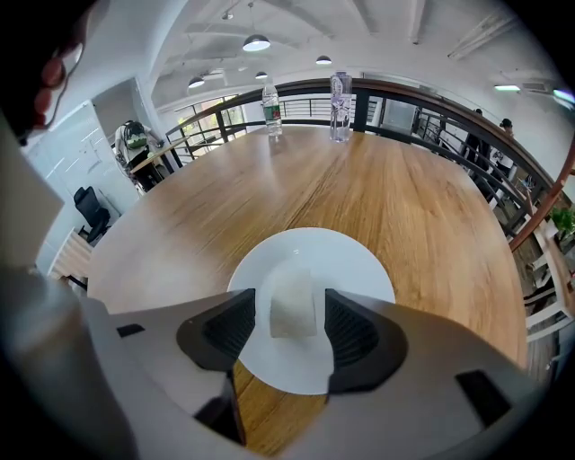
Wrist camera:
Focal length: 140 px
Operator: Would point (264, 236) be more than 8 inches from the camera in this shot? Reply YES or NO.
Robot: NO.
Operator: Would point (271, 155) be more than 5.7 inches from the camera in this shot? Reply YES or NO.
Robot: YES.
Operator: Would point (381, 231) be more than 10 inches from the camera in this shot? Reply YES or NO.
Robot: NO.
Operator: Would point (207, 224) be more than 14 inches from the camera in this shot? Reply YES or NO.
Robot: NO.
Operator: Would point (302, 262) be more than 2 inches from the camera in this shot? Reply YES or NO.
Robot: YES.
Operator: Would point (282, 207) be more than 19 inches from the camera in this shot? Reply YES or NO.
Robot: NO.
